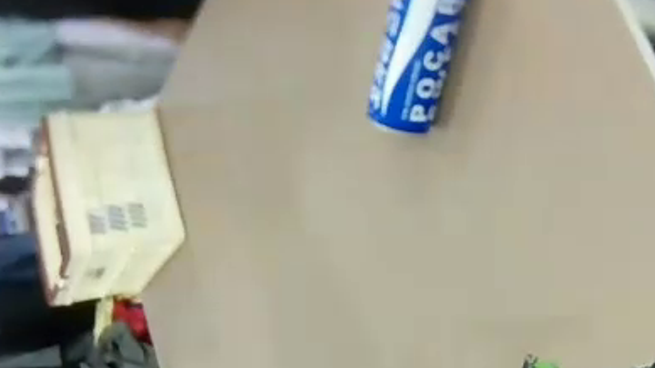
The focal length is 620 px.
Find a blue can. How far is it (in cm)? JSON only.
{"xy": [417, 39], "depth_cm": 43.6}
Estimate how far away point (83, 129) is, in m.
0.961
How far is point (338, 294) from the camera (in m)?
0.641
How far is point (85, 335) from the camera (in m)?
1.918
